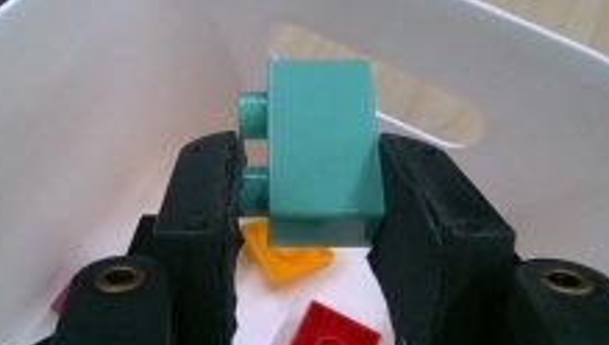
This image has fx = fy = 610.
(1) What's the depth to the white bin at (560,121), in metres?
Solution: 0.19
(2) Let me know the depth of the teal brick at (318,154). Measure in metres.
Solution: 0.09
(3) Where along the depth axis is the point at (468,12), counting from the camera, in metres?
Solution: 0.18
